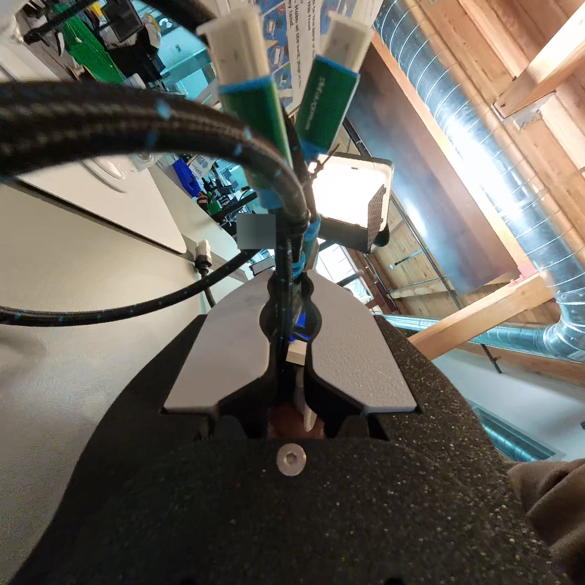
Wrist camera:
Relative to the camera, pixel (480, 368) sits at a depth of 352 cm.
The depth gap between pixel (210, 240) and the farther pixel (547, 408) is 186 cm.
The estimated distance from pixel (302, 533) to pixel (210, 240) is 50 cm.
The distance from the camera to pixel (34, 34) comes out to 91 cm.
Pixel (34, 34) and pixel (480, 368) sit about 494 cm from each other.
The camera sees pixel (375, 191) at a depth of 56 cm.
